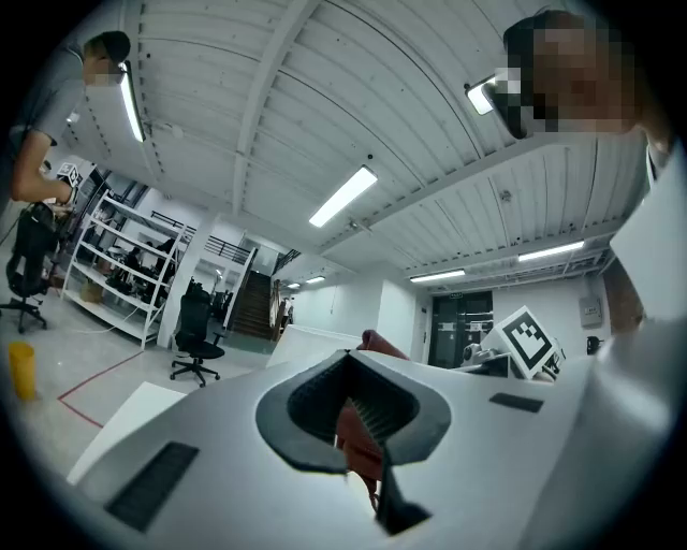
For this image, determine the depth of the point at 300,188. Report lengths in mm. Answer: ~2114 mm
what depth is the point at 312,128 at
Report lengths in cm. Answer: ~134 cm
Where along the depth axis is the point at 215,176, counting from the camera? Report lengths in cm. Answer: ~207 cm
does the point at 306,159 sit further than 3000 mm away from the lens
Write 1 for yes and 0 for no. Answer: 0
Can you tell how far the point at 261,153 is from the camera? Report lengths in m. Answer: ~1.67 m
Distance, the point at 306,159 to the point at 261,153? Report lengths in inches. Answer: ~24 in
